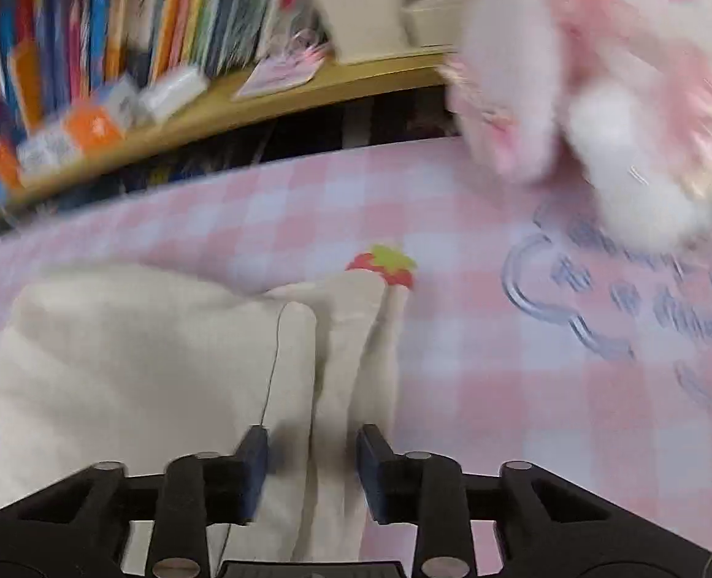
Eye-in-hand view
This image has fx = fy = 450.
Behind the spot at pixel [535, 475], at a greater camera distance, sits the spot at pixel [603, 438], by 7.4 cm.
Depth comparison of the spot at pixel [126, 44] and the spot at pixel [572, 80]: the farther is the spot at pixel [126, 44].
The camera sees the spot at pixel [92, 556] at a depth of 4.8 cm.
